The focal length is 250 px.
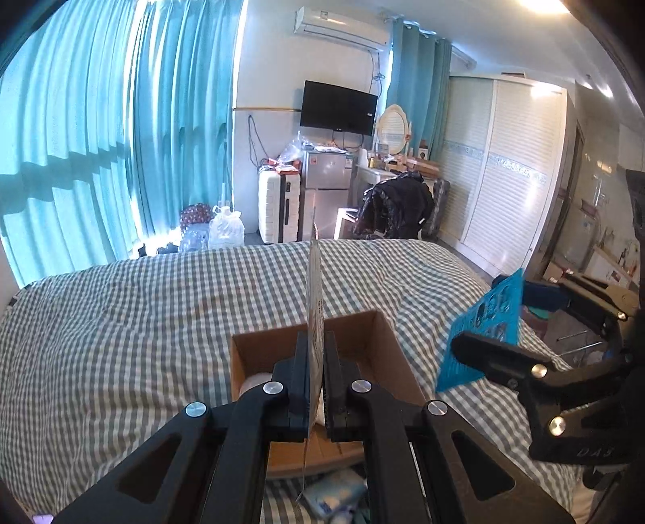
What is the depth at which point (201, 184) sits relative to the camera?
79.21 inches

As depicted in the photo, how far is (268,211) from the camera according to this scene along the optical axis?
185.6cm

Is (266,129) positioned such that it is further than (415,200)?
Yes

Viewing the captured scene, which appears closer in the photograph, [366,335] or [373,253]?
[366,335]

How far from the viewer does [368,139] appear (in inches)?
83.96

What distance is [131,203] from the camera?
1.67 metres

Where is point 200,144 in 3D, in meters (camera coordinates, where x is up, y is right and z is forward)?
(1.162, -0.986, 1.802)

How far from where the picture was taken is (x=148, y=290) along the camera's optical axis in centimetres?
47.8

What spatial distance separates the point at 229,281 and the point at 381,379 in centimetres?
37.4

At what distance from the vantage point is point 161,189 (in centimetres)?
182.7

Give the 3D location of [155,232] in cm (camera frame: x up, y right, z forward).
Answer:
(42.2, -150.3, 200.1)

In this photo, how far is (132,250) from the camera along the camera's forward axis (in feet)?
5.35

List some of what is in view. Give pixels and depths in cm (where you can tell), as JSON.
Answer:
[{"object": "flat grey printed packet", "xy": [315, 306]}, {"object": "bed", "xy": [121, 323], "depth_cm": 38.9}, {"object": "blue packet", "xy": [484, 327]}, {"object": "open cardboard box", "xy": [387, 343], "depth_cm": 33.8}]

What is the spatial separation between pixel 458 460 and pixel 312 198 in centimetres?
202.7

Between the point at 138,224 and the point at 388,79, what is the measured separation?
276.3cm

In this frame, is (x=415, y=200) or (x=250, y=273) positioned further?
(x=415, y=200)

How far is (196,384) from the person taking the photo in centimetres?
33.7

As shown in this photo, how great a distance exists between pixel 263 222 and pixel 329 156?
2.465 feet
